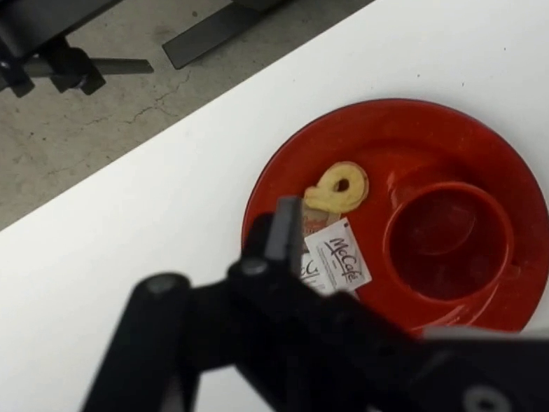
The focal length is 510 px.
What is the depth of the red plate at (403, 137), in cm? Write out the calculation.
True size ≈ 24.6 cm
Edge pixels: (293, 135), (544, 287)
Apparent size = sqrt((544 - 293)^2 + (287 - 135)^2) = 293 px
Depth = focal length * true size / apparent size = 510 * 24.6 / 293 = 42.8 cm
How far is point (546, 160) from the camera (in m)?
0.433
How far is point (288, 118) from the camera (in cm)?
43.9
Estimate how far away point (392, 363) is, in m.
0.081
